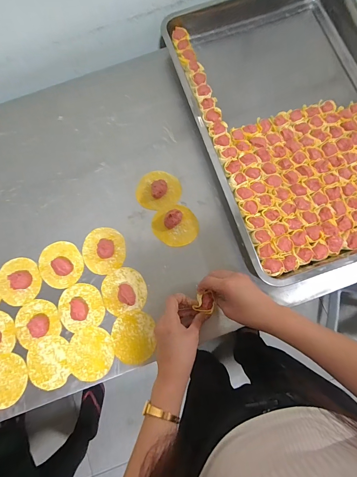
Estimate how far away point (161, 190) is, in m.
0.508
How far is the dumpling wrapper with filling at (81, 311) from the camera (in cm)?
47.7
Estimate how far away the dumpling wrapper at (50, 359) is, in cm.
46.8
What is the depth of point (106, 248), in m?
0.489
